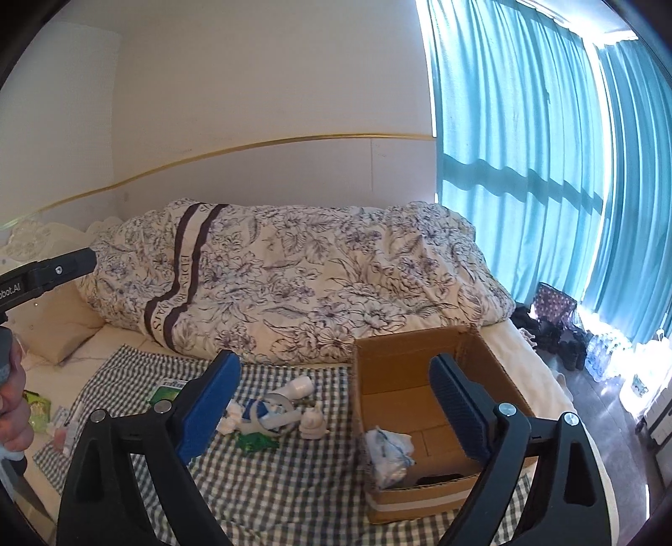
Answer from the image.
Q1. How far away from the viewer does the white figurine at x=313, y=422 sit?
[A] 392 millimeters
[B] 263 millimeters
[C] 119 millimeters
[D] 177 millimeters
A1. A

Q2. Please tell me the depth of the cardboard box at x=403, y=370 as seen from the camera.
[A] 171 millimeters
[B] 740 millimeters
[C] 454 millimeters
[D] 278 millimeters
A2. C

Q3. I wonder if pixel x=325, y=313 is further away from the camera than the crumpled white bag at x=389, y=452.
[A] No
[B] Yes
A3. B

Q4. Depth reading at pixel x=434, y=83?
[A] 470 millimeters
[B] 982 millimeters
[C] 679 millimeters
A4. B

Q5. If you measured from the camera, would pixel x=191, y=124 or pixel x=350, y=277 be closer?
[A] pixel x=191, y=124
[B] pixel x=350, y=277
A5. B

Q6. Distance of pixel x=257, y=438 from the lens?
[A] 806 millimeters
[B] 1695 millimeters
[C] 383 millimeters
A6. C

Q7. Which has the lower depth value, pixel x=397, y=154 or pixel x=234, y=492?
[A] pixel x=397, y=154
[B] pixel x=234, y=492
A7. B

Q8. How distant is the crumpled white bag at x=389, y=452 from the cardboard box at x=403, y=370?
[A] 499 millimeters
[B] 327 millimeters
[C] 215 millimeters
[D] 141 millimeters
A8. C

